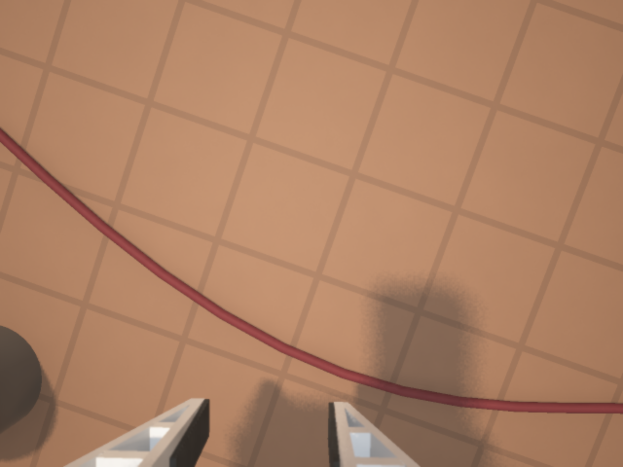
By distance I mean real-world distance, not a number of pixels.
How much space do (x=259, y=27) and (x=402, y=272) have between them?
0.102 meters

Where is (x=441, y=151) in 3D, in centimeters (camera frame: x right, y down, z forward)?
(4.7, -3.0, 14.7)

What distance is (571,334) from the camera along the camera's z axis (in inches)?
5.89

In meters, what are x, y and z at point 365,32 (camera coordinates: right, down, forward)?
(0.019, -0.072, 0.146)

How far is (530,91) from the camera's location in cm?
14.5

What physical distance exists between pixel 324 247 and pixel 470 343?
0.211ft

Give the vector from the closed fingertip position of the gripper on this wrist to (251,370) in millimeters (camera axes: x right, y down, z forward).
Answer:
(-12, 5, 52)

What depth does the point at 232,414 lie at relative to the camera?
6.07 inches

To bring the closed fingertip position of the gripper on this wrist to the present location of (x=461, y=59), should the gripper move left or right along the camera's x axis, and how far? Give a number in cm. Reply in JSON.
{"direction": "right", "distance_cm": 6.4}

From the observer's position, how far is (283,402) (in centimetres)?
15.4

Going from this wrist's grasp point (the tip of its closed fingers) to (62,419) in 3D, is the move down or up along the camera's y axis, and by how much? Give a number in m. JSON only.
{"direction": "down", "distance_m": 0.025}

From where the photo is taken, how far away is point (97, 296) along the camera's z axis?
6.03 inches

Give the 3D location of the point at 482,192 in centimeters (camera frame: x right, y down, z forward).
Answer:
(6.2, -1.5, 14.8)

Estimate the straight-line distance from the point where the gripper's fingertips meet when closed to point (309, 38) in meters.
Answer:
0.125

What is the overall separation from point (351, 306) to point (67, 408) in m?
0.115

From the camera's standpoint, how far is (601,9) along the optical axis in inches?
5.65

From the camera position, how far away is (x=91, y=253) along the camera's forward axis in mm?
152

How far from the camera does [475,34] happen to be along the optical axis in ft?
0.475

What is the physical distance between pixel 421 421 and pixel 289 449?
51 mm

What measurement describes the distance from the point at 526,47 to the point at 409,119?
0.157ft

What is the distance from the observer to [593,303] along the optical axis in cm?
14.9

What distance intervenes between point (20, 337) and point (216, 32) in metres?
0.135
